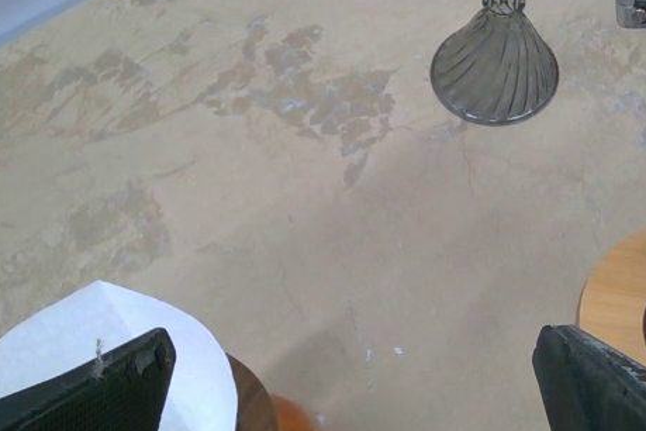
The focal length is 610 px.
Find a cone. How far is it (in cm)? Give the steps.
Location: (494, 69)
Edge pixels: (436, 89), (539, 38)
Span in pixels = sqrt((539 - 436)^2 + (89 - 38)^2) = 115 px
Real span: about 9.4 cm
Distance from the camera = focal length * real span / span in pixels = 610 * 9.4 / 115 = 49.9 cm
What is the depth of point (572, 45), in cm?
53.1
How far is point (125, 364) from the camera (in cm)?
12.3
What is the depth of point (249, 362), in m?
0.438
